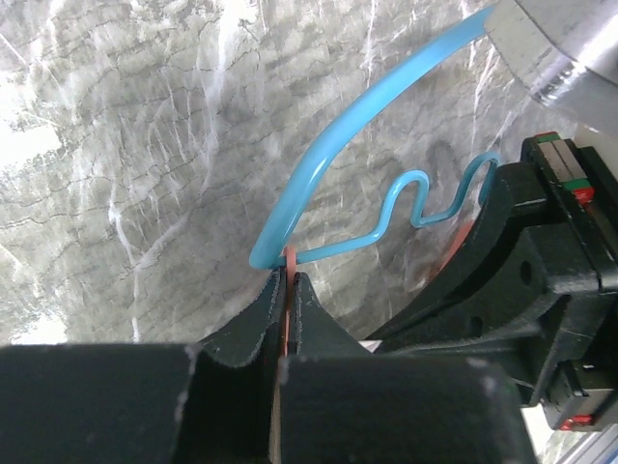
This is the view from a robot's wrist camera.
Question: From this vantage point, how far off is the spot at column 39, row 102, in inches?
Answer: About 5.0in.

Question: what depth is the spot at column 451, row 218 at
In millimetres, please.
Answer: About 229mm.

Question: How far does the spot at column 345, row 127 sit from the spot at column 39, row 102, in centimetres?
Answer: About 10.5cm.

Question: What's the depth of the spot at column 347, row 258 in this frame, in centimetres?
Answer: About 20.0cm.

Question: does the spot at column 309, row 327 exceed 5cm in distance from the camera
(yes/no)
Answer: Yes.

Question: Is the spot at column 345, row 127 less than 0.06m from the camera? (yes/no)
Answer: No.

